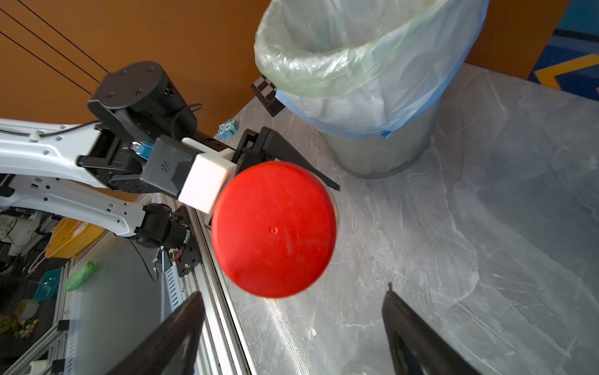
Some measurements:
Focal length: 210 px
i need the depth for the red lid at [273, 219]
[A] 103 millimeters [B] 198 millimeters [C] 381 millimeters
A

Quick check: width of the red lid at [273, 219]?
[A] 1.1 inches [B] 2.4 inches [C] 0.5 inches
B

